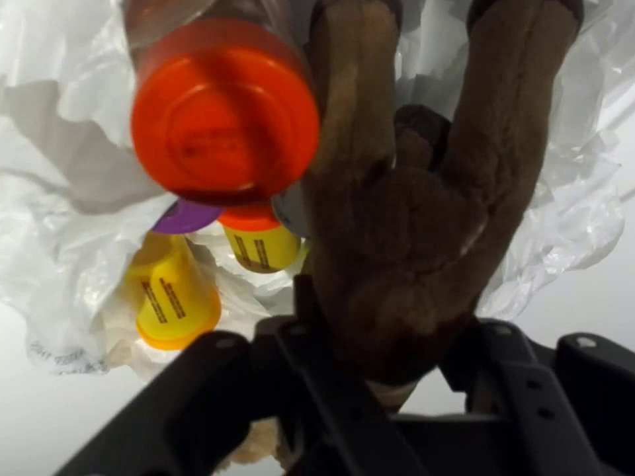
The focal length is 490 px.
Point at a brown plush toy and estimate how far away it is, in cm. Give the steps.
Pixel: (419, 184)
Endpoints: (303, 195), (527, 207)
Size in pixels = √((527 − 303)² + (207 − 195)²) = 224 px
Real size ≈ 5.7 cm
Distance from the camera = focal length × real size ÷ size in pixels = 490 × 5.7 ÷ 224 = 12.5 cm
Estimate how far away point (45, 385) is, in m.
0.39
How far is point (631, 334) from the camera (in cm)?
47.6
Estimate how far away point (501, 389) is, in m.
0.10
